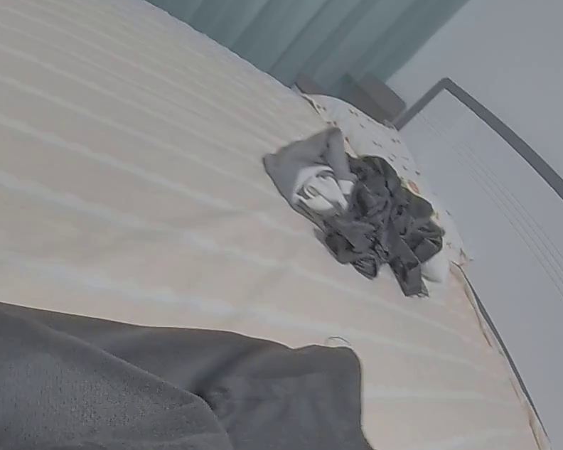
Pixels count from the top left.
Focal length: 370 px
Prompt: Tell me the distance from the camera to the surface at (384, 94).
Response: 1.73 m

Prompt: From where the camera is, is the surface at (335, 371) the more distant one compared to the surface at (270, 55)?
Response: no

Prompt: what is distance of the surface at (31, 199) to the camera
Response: 0.24 m

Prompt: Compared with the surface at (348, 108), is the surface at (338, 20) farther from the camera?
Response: yes

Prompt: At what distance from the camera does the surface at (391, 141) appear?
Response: 1.42 m

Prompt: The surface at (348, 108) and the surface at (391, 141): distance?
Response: 0.21 m

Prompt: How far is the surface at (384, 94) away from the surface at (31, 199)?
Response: 1.74 m

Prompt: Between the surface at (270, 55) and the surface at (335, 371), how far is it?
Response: 1.56 m

